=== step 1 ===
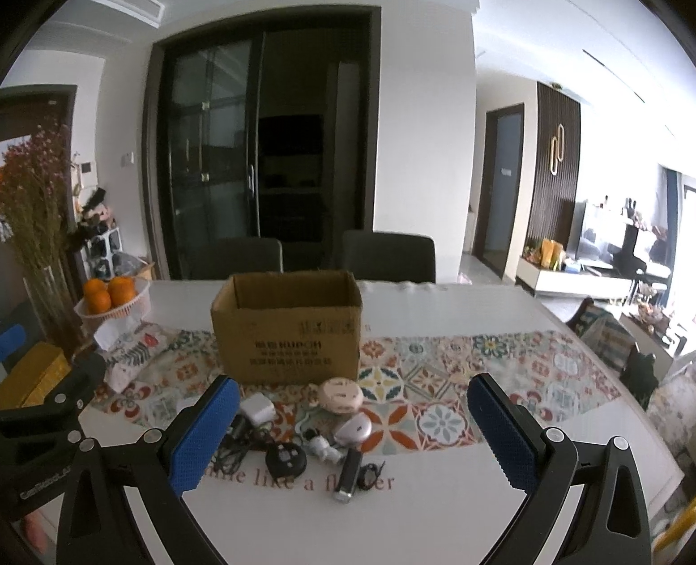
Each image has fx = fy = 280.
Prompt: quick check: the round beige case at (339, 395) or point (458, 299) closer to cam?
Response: The round beige case at (339, 395).

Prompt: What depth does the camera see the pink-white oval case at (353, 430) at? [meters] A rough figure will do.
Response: 0.34 m.

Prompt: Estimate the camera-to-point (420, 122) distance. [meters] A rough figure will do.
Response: 1.38 m.

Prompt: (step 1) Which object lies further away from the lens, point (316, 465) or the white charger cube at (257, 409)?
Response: The white charger cube at (257, 409).

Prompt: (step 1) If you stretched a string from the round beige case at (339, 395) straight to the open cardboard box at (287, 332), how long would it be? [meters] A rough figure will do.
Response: 0.12 m.

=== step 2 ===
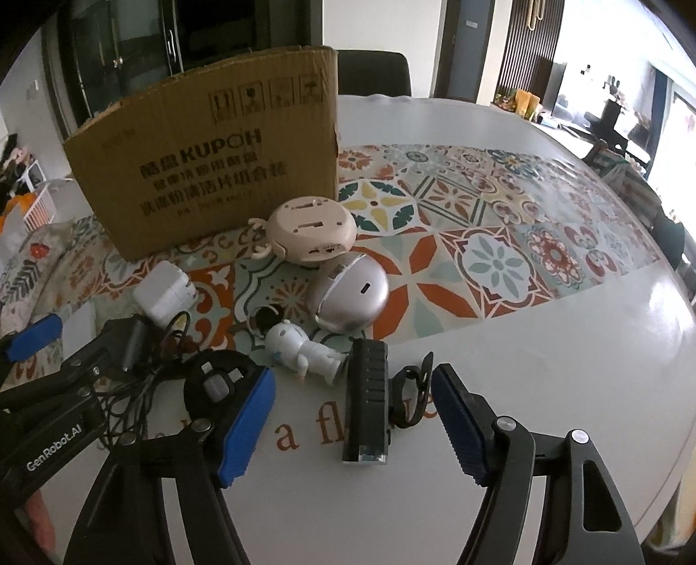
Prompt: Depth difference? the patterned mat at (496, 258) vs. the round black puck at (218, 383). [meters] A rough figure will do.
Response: 0.10 m.

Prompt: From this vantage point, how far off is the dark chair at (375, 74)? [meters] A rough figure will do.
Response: 0.63 m.

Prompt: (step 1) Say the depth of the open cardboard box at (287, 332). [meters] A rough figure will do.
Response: 0.40 m.

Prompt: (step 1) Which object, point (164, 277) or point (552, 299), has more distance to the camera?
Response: Point (552, 299).

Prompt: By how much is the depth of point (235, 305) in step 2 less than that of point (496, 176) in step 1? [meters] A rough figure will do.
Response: 3.08 m.

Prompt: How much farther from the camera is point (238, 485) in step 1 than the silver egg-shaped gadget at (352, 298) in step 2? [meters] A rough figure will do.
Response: 0.09 m.

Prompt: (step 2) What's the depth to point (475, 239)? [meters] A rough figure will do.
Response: 0.25 m.

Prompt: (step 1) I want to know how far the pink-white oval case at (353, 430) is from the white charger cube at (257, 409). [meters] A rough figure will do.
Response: 0.14 m.

